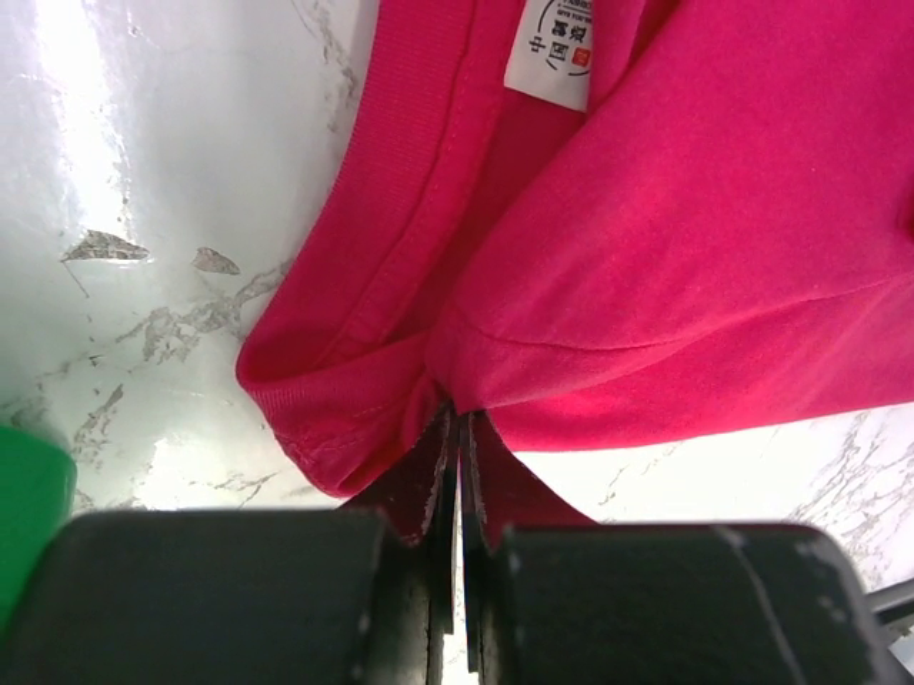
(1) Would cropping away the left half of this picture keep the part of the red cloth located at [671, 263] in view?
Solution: yes
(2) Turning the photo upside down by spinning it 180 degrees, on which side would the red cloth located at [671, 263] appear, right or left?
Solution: left
